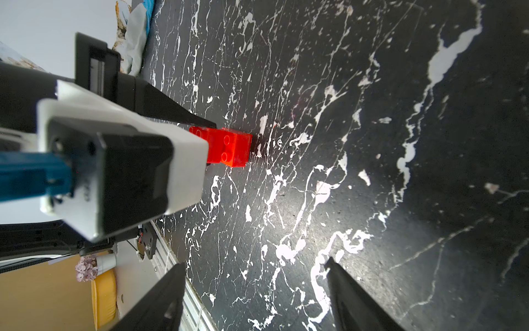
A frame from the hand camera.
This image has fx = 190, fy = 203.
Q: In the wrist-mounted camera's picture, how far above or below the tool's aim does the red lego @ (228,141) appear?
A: 27 millimetres up
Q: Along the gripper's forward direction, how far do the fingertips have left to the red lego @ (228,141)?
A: 112 millimetres
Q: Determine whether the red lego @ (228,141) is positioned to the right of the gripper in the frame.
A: no
